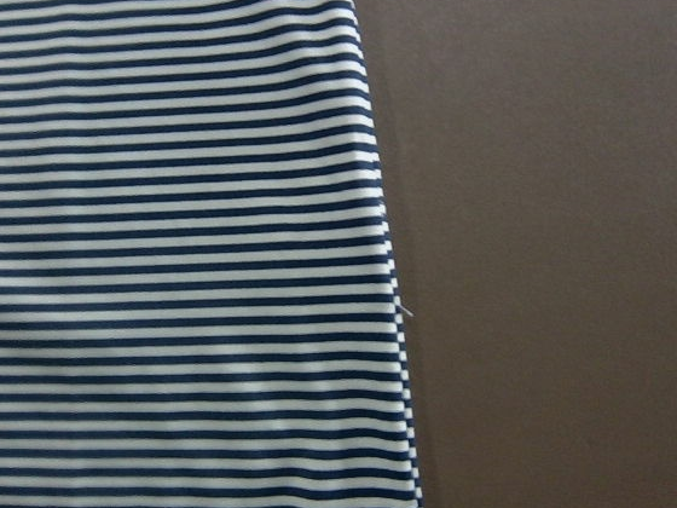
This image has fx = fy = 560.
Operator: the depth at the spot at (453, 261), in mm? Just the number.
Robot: 189
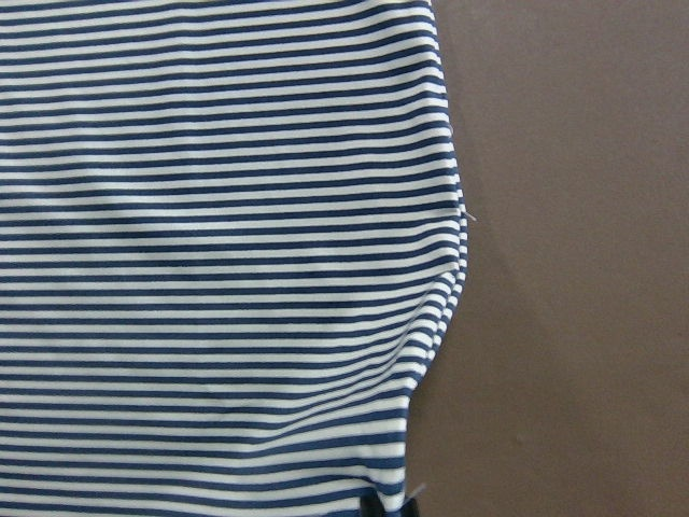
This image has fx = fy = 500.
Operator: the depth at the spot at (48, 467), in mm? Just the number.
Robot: 205
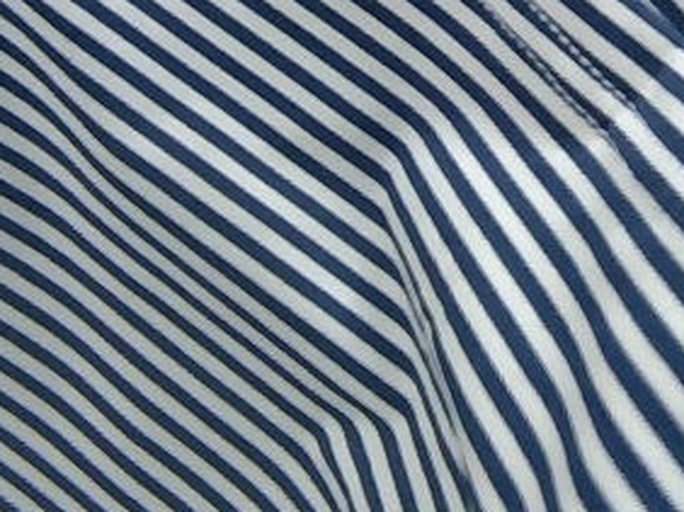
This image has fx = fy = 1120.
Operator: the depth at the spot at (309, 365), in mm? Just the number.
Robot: 222
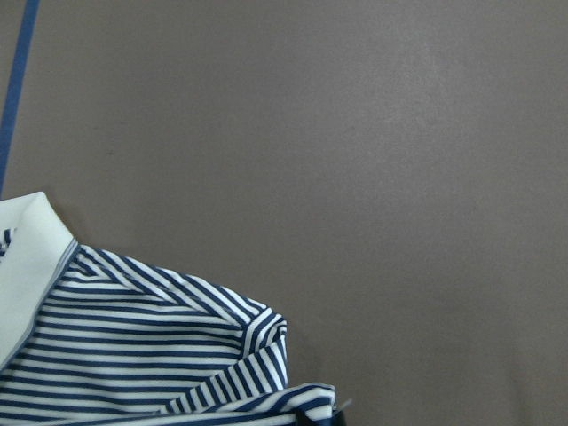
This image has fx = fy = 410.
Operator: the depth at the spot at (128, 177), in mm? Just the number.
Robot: 253
